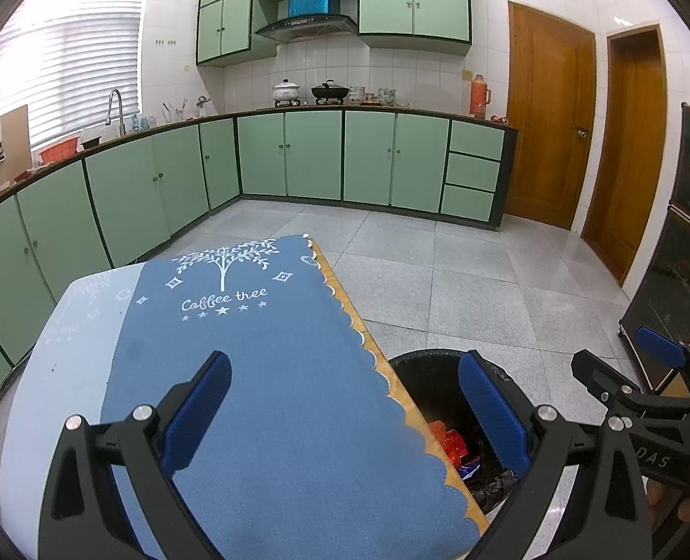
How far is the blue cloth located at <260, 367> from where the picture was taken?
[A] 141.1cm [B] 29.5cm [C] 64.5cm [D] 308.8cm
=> [B]
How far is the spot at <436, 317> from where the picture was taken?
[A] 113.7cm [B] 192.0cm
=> [A]
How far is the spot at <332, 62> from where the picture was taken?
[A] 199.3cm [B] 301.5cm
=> [A]
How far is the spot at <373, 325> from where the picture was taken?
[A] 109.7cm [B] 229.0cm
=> [A]
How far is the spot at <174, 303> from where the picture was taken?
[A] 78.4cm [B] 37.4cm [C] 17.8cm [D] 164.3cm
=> [B]
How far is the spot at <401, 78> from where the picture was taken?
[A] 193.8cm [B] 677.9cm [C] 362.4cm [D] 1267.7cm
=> [A]
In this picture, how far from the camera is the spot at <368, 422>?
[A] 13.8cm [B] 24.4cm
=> [B]
